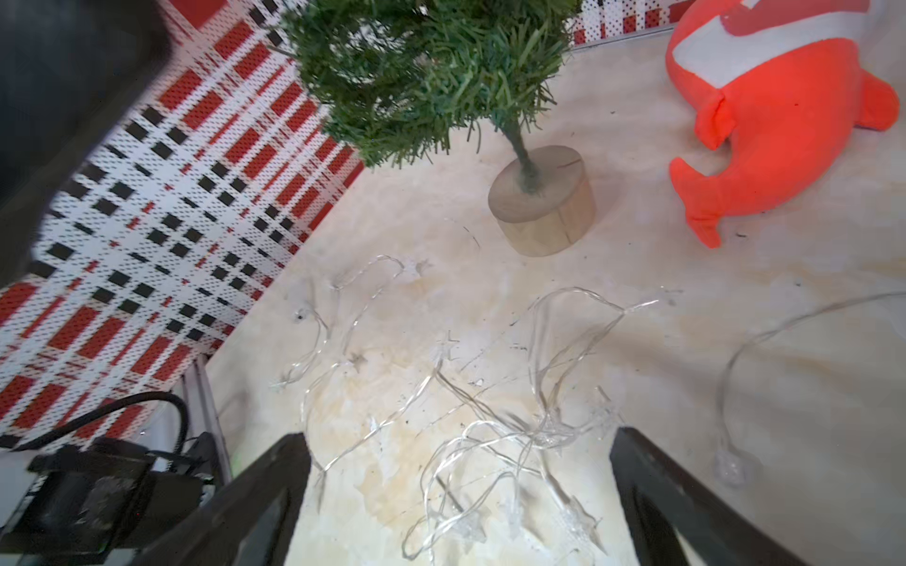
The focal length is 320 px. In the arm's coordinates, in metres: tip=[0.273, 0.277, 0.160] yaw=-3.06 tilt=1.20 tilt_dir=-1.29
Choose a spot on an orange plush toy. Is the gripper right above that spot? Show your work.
Orange plush toy: pixel (772, 79)
Going straight down, the gripper lands at: (571, 512)
Error right in the picture: about 0.198 m
Error up in the picture: about 0.214 m
Picture right, in the arm's axes = (cos(yaw), sin(yaw)) = (cos(-3.06), sin(-3.06)) = (-0.997, -0.082)
Picture up, in the arm's axes = (-sin(yaw), cos(yaw)) = (0.082, -0.997)
Move = error right * picture right + error up * picture up = 0.198 * (-0.997, -0.082) + 0.214 * (0.082, -0.997) = (-0.180, -0.230) m
Goal = tip + move = (0.273, 0.277) + (-0.180, -0.230) = (0.093, 0.047) m
Length of the move = sqrt((-0.180)^2 + (-0.230)^2) = 0.292 m
Lined up (within 0.02 m)? 0.292 >= 0.02, so no
